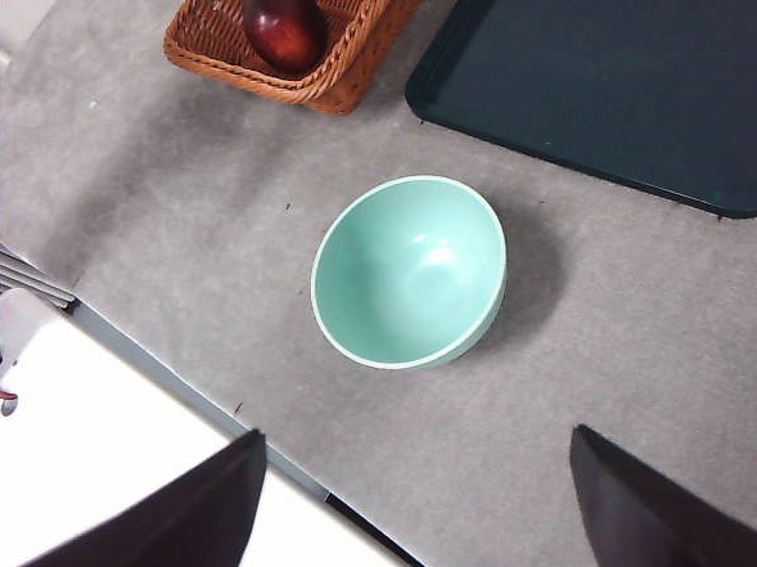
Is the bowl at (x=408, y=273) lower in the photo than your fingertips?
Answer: No.
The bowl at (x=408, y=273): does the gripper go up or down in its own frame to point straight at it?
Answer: Go down.
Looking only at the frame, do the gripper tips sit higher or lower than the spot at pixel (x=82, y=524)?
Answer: In the frame, the gripper tips appear higher than the spot at pixel (x=82, y=524).
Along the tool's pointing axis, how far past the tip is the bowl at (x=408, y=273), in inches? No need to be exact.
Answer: The bowl at (x=408, y=273): 11in.
